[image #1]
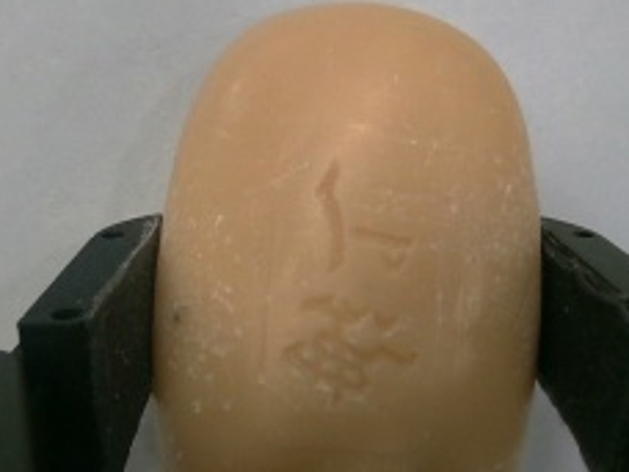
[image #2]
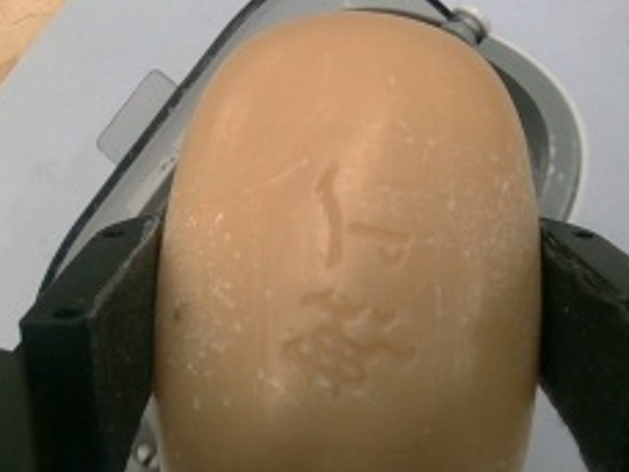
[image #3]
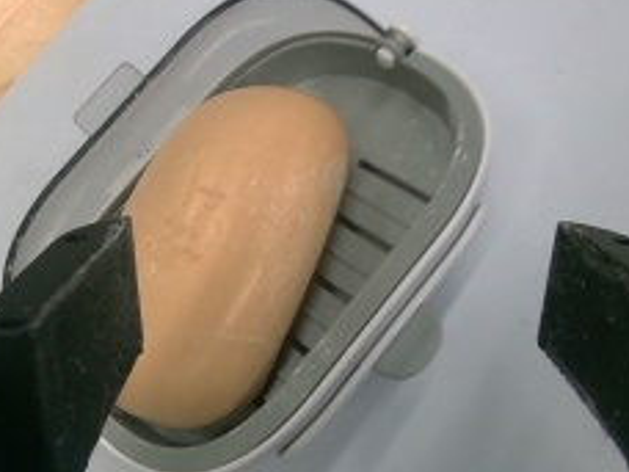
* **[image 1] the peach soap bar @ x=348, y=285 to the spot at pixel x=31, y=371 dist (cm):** 4
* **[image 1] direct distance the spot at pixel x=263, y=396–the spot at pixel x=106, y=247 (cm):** 3
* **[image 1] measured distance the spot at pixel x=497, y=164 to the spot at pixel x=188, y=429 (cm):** 5
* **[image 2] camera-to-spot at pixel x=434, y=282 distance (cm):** 8
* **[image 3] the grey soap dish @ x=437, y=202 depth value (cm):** 16
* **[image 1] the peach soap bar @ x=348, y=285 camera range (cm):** 7
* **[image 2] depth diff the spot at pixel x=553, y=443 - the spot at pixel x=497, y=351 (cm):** 9
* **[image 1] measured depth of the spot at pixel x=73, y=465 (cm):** 7
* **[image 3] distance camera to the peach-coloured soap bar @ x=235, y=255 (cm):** 16
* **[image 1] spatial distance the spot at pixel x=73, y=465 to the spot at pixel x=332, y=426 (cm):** 3
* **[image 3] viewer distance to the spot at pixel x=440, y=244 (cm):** 16
